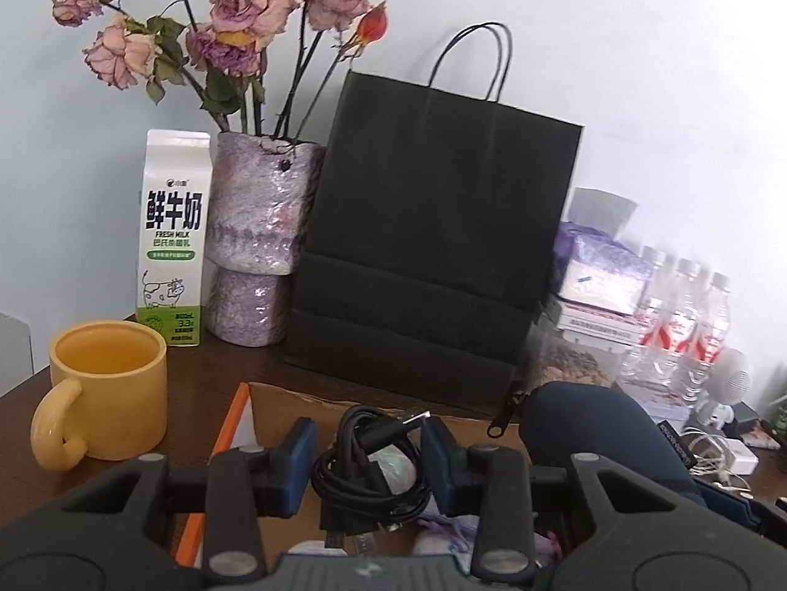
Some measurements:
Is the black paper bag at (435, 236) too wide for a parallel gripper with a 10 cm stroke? yep
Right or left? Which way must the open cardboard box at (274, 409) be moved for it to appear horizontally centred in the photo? right
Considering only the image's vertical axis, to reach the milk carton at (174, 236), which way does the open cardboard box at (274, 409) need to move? up
